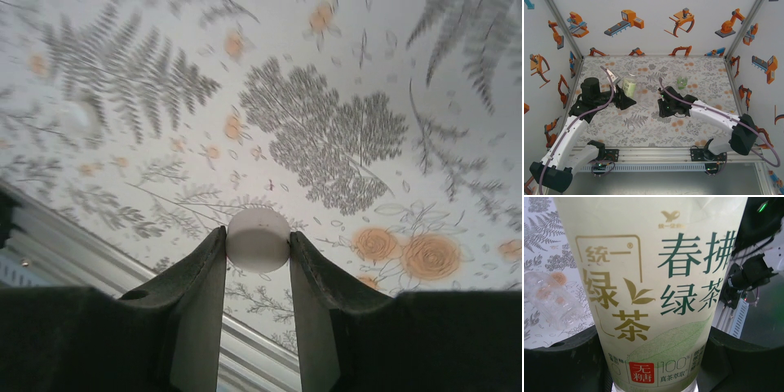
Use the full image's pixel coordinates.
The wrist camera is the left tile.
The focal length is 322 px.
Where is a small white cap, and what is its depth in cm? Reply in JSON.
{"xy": [258, 239], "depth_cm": 14.0}
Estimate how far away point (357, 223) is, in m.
0.247
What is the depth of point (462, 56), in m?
0.196
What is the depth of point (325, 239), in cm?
25.9
